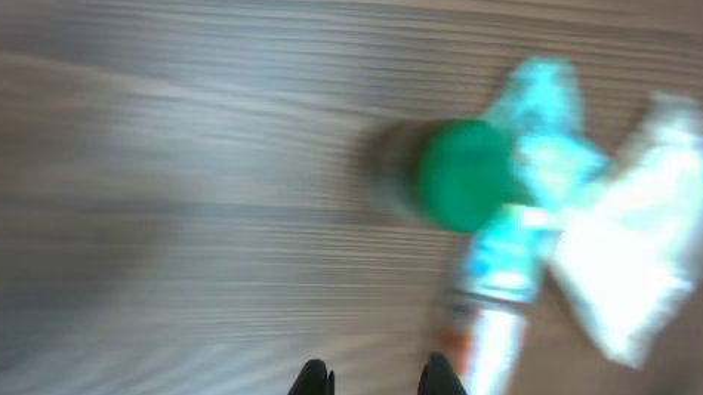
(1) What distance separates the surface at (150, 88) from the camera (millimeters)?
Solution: roughly 273 millimeters
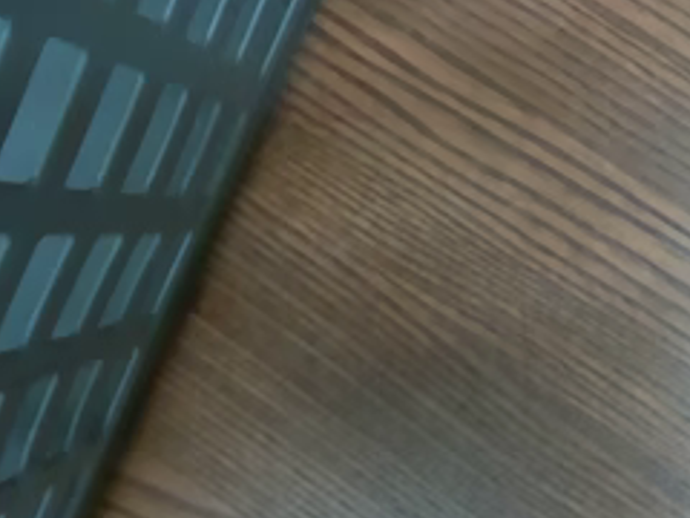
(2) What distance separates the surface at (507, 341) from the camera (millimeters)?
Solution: roughly 294 millimeters
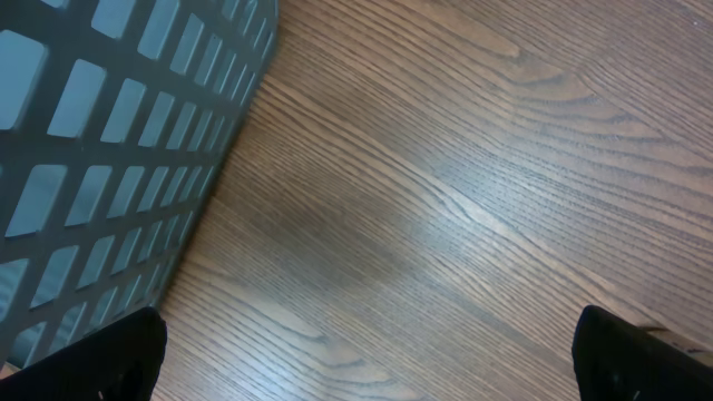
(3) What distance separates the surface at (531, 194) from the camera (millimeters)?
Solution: roughly 289 millimeters
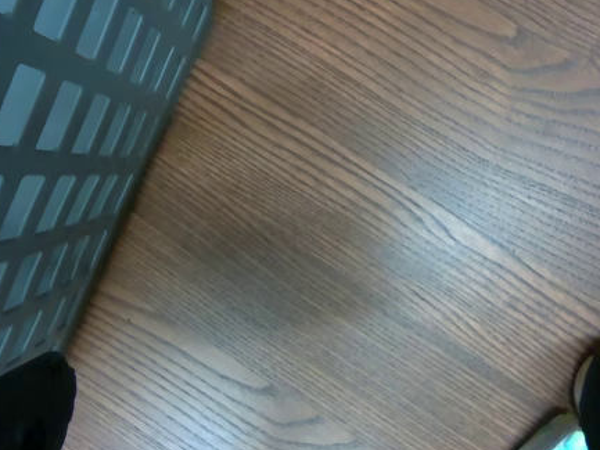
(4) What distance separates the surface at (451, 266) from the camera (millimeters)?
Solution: roughly 290 millimeters
